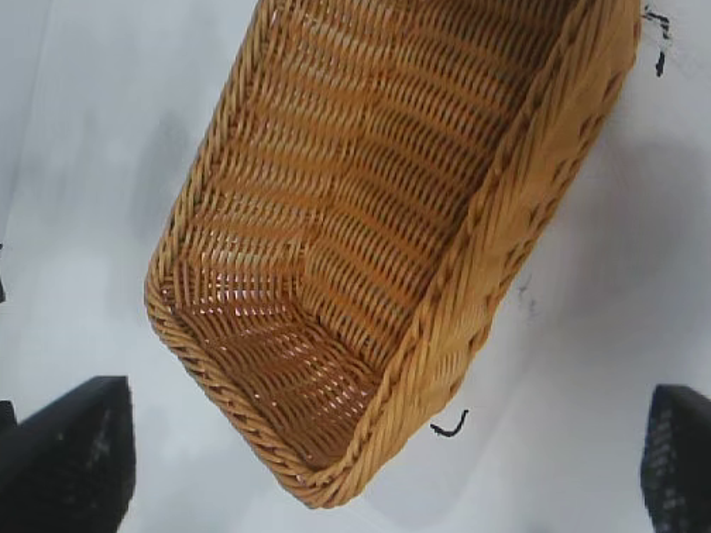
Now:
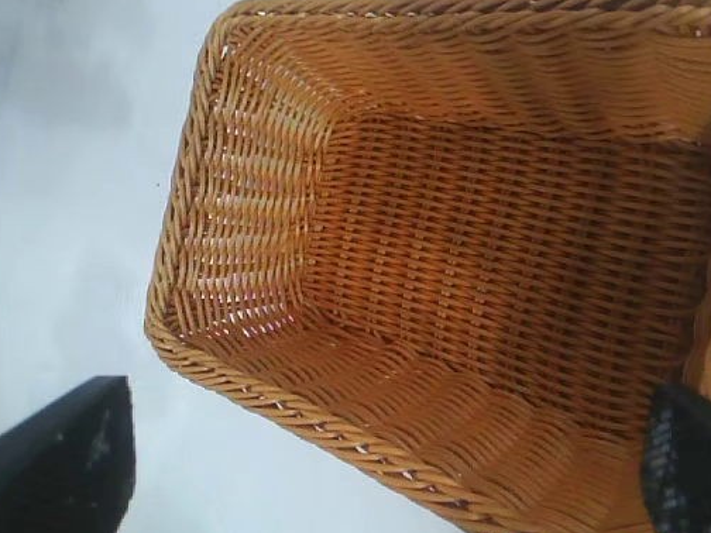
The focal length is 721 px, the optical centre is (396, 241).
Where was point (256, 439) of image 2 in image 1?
hidden
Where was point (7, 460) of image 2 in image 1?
on the gripper
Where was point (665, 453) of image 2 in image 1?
on the gripper
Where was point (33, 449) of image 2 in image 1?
on the gripper
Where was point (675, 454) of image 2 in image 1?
on the gripper
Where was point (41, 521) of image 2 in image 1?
on the gripper
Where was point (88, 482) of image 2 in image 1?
on the gripper
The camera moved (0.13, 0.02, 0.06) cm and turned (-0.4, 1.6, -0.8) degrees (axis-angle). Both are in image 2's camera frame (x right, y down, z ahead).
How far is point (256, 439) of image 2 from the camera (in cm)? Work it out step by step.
Same point in image 1: hidden, so can't triangulate
Estimated depth ≈ 45.1 cm
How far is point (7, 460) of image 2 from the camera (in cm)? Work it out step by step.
Same point in image 1: it moves with the camera, so can't triangulate
Estimated depth ≈ 8.8 cm
